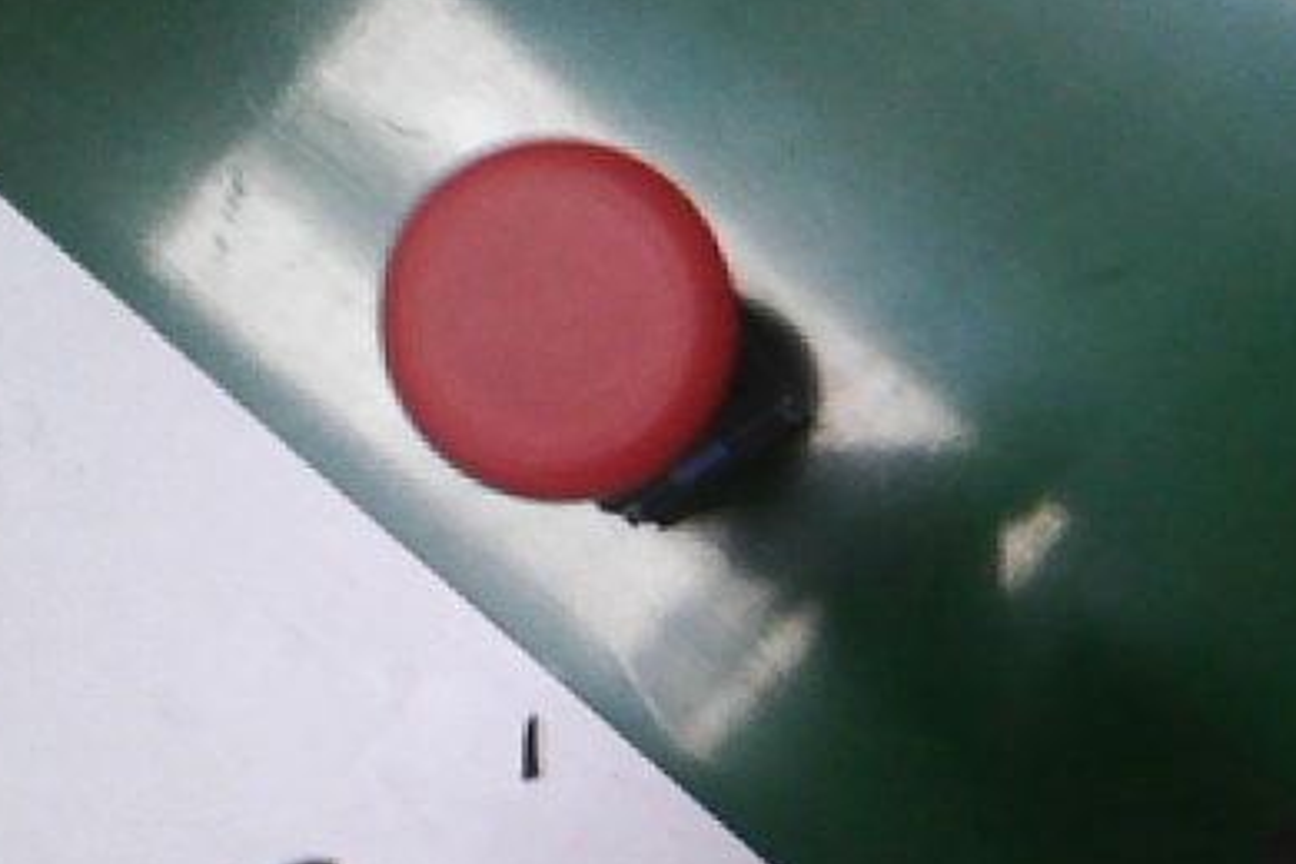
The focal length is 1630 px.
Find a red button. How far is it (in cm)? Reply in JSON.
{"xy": [559, 317], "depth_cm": 13.9}
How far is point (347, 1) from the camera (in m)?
0.246
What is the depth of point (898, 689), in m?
0.240
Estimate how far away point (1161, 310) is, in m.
0.236
